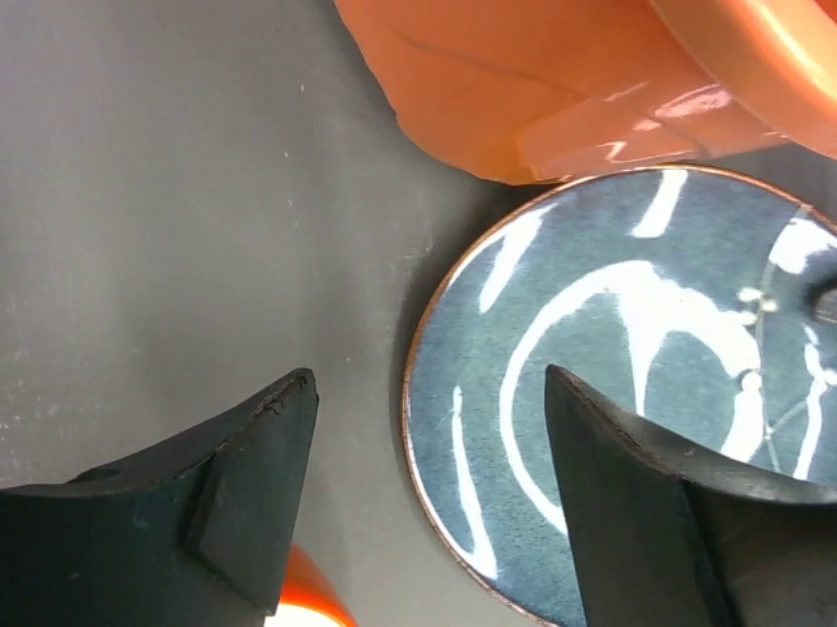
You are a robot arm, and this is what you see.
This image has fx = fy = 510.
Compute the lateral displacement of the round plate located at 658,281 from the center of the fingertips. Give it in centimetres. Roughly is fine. 10 centimetres right, approximately.
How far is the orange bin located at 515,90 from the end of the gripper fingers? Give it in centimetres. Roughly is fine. It's 8 centimetres.
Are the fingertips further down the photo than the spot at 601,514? No.
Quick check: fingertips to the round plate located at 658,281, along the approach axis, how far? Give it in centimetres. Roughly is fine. 7 centimetres in the pointing direction.
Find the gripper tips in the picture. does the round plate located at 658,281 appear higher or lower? The round plate located at 658,281 is higher in the picture.
